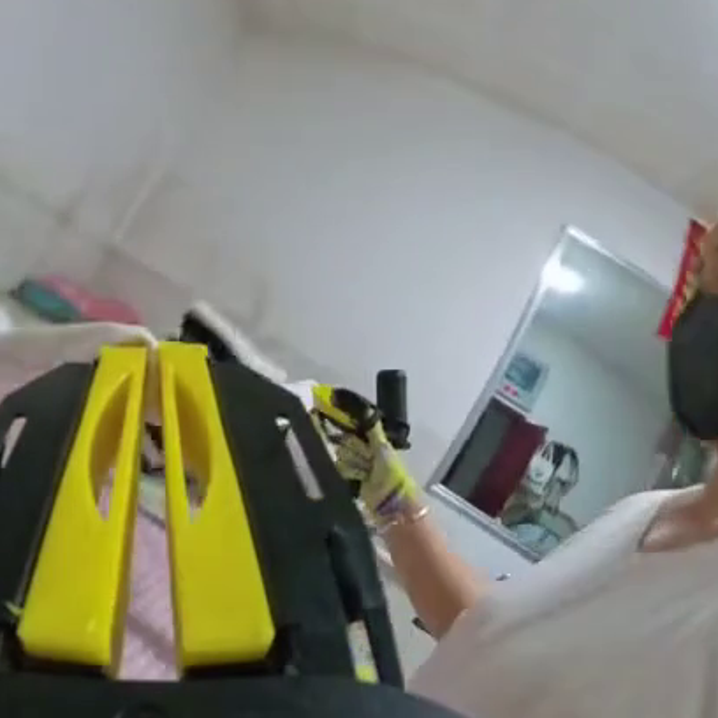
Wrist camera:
sensor-to-spot at 444,414 distance: 10 ft
viewer distance to the spot at 322,189: 10 ft
the spot at 460,340 depth value: 10 ft
camera-to-spot at 382,243 distance: 10 ft
the spot at 328,293 distance from viewpoint: 10 ft
